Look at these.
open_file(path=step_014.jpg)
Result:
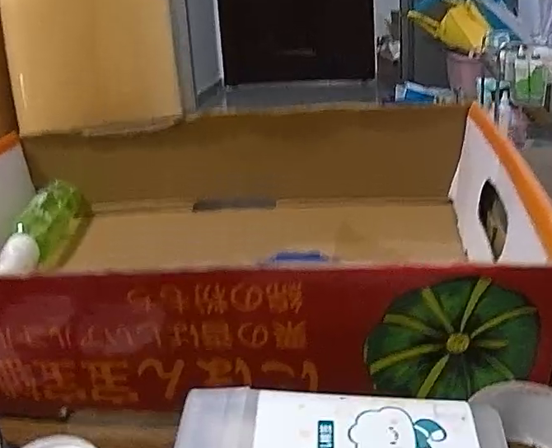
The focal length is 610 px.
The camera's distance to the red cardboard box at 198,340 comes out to 203 mm.
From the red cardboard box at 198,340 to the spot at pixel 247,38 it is 4638 mm.
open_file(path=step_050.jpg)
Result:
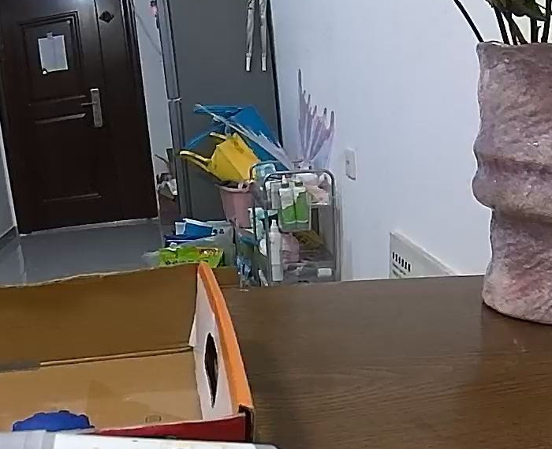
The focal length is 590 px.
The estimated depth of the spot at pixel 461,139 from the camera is 1123 mm.
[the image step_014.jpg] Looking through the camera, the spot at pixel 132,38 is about 449 mm away.
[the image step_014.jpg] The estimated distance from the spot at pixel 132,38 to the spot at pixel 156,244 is 171 mm.
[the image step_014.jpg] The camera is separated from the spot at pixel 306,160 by 408 mm.
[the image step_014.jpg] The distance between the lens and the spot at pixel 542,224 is 209 mm.
